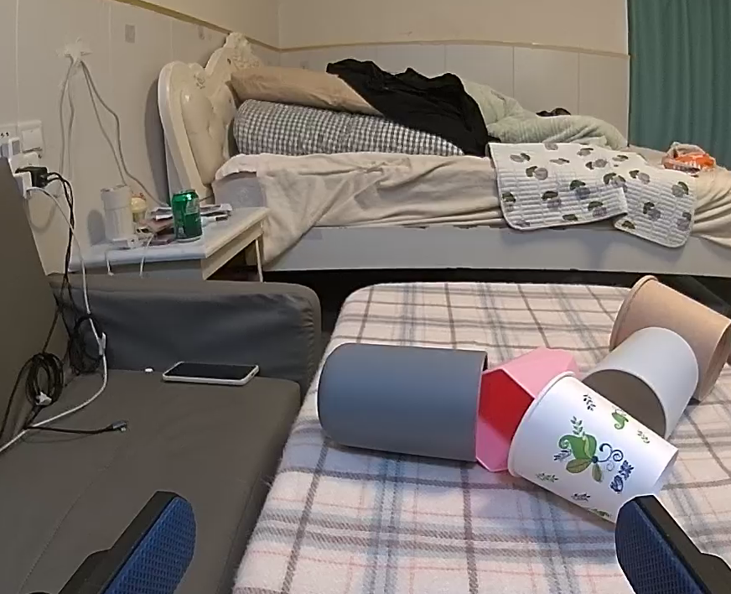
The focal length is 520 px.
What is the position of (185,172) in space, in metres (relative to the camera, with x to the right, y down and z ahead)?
(-0.565, -0.398, 1.527)

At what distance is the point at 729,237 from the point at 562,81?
66.22 inches

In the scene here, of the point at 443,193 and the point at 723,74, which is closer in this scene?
the point at 443,193

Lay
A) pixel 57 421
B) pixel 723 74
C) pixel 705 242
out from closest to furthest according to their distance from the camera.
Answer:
pixel 57 421 → pixel 705 242 → pixel 723 74

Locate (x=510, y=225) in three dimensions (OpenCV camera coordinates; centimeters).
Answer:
(42.9, -22.1, 150.1)

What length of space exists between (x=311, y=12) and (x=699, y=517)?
3.118 metres

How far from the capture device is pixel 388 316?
561mm

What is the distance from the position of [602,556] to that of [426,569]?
0.312 feet

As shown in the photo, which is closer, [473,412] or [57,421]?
[473,412]

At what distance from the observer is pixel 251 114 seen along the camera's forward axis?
67.90 inches

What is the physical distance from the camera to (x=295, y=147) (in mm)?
1695

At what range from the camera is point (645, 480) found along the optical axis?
221 mm

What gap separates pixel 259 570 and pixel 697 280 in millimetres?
2279

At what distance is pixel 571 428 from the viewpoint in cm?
25.0

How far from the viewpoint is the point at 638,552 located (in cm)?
8.7

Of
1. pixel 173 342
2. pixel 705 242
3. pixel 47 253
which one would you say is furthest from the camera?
pixel 705 242

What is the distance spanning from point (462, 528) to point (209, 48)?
210.2 centimetres

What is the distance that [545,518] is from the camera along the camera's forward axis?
0.259m

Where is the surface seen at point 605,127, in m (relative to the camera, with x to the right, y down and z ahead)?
(0.899, -0.669, 1.752)

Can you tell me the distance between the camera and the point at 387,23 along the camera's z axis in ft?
8.891

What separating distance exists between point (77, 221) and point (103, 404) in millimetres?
587

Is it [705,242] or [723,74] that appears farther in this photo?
[723,74]

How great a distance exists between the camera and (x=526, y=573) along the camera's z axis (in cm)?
22.3
